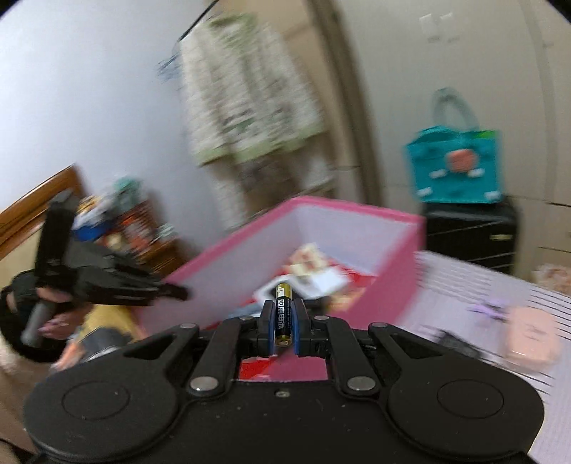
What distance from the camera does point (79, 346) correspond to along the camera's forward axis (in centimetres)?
71.8

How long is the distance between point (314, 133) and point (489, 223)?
765mm

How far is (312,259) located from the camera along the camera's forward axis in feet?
1.215

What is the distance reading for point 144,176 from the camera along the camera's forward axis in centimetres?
130.9

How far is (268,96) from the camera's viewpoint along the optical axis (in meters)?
0.959

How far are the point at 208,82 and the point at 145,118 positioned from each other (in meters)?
0.640

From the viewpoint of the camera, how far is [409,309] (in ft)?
0.991

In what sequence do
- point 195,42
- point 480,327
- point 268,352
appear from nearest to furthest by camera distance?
point 268,352 → point 480,327 → point 195,42

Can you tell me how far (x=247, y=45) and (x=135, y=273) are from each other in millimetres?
1027

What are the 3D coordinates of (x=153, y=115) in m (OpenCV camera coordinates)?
(-0.718, -0.742, 1.228)

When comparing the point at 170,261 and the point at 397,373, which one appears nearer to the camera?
the point at 397,373

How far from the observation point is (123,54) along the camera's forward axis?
0.979m

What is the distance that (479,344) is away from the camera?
22.1cm

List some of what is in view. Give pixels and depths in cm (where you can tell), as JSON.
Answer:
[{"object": "purple clip", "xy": [487, 309], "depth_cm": 25.0}, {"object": "pink box", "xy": [396, 271], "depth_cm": 25.0}, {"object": "pink round case", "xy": [531, 331]}]

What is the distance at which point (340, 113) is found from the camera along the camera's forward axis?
3.503 ft

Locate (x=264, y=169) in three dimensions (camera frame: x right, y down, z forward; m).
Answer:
(-0.105, -0.464, 1.519)

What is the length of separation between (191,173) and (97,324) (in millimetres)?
999

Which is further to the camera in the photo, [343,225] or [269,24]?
[269,24]
